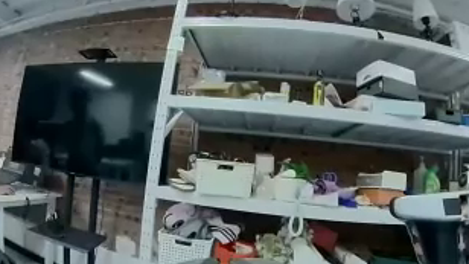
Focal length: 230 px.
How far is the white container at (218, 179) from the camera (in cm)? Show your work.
Actual size ~ 22.5 cm
Edges: (197, 176), (252, 181)
Size in pixels = sqrt((252 - 197)**2 + (181 - 176)**2) = 55 px
Distance = focal length * actual size / size in pixels = 230 * 22.5 / 55 = 94.1 cm
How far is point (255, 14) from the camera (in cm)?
174.0
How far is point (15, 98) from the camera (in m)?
2.014
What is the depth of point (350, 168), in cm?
147.9
